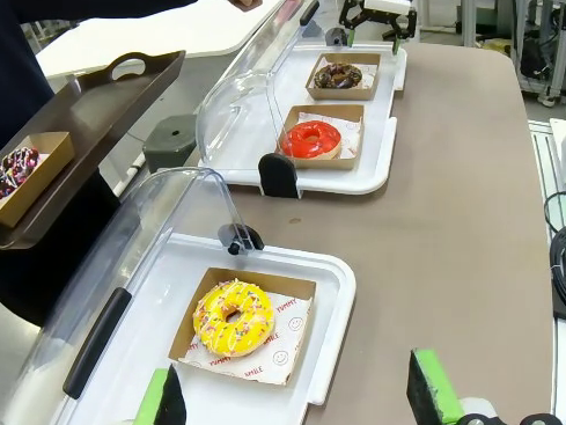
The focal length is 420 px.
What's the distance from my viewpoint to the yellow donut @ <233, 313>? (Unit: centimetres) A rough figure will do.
47 cm
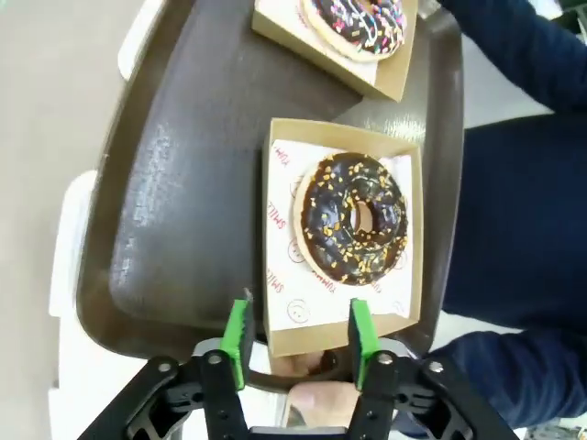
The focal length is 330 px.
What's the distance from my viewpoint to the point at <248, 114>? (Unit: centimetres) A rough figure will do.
23 cm
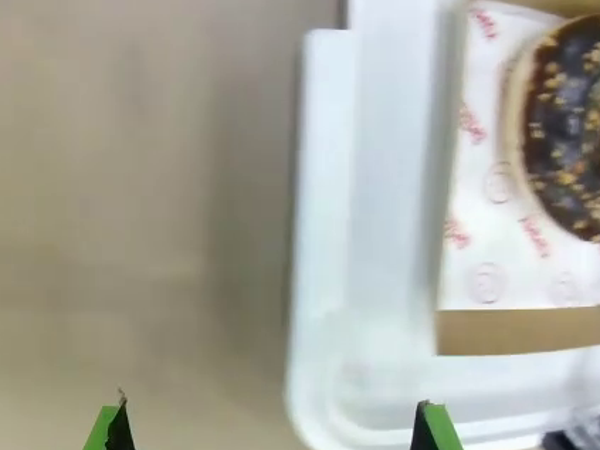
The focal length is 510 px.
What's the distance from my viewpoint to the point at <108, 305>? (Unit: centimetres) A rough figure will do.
21 cm
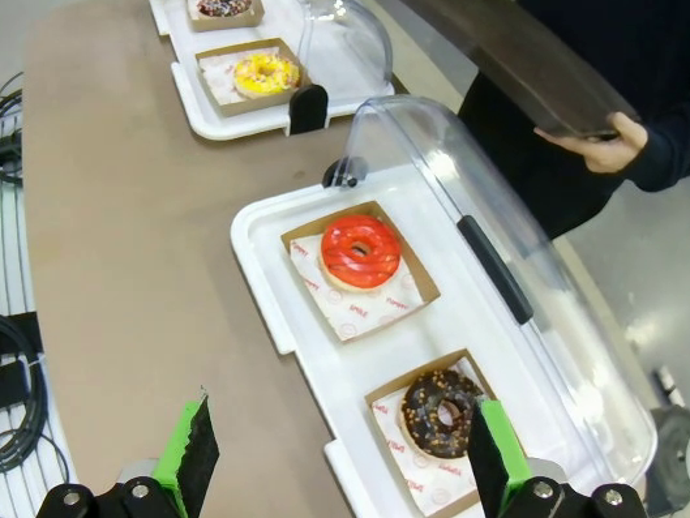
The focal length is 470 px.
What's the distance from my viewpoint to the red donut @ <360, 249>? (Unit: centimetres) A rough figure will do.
52 cm
